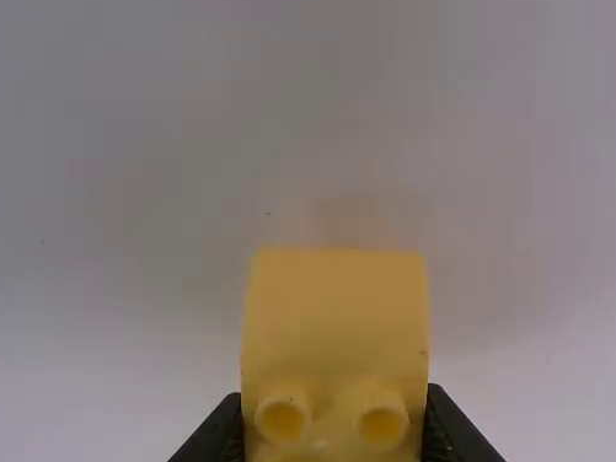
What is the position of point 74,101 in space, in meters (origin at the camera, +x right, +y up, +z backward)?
(-0.045, 0.025, -0.096)

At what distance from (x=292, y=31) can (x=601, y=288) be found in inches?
3.77

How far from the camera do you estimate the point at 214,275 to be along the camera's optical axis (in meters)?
0.11

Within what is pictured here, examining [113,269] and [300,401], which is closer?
[300,401]

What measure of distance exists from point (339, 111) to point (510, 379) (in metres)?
0.09

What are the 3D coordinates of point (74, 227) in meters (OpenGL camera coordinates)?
(-0.051, 0.001, -0.107)

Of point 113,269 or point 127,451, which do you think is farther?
point 127,451

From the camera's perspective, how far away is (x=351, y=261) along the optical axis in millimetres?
88

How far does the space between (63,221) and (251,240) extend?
4.1 cm

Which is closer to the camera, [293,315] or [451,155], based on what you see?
[293,315]

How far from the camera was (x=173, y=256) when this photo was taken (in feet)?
0.36

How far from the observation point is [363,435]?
0.253ft

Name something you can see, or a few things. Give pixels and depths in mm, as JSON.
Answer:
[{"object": "yellow studded block", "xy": [337, 336], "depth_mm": 79}]

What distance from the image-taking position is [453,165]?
0.335 ft

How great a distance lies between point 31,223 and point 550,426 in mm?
147

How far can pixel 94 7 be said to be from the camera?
0.292 ft

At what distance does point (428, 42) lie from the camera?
0.302ft

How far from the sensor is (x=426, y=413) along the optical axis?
0.08 meters
